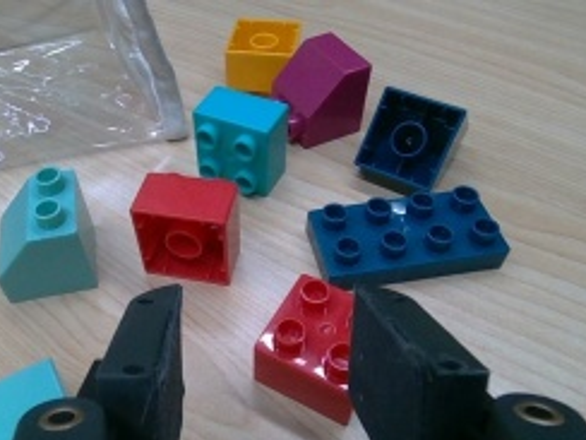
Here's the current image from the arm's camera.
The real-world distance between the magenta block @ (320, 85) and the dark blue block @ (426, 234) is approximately 3.1 in.
